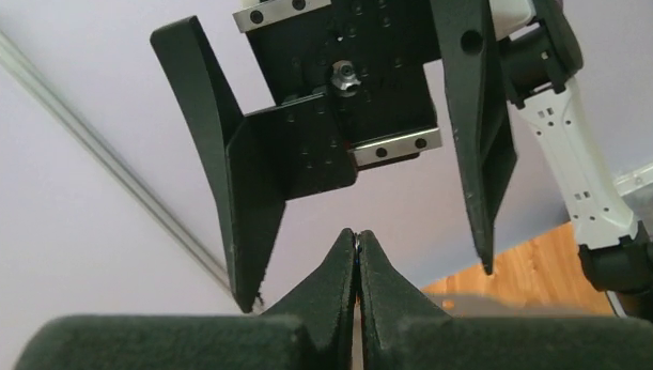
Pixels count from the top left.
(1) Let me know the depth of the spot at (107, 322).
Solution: 3.7 cm.
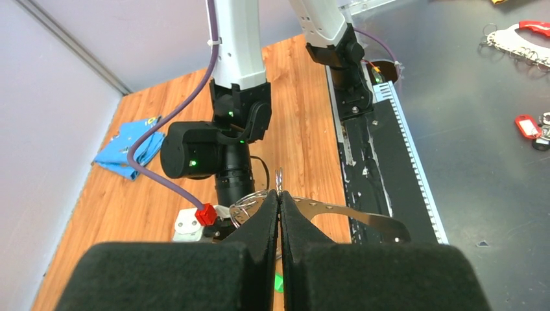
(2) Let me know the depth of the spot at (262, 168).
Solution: 58.3 cm.
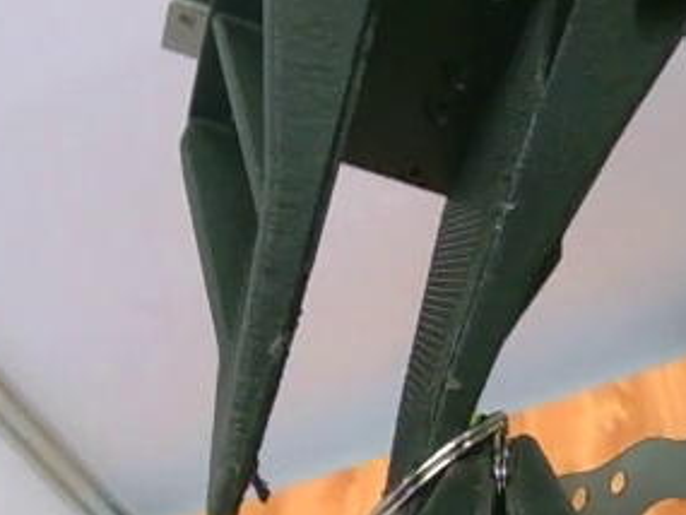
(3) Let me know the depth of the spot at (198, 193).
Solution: 17.1 cm.
